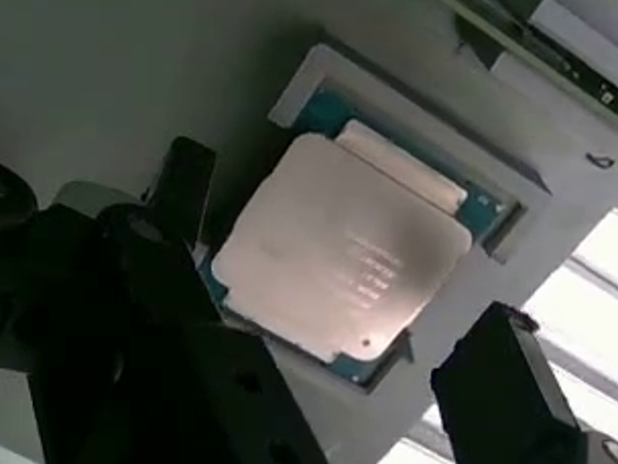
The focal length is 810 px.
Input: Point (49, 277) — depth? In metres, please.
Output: Looks like 0.104 metres.
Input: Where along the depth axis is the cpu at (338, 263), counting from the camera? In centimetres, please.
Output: Estimated at 16.5 centimetres.
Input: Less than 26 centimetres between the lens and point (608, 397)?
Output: yes
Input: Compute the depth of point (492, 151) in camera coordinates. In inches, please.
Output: I'd estimate 6.7 inches.
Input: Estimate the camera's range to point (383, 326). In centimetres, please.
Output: About 17.2 centimetres.
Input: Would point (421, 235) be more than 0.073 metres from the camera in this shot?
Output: yes
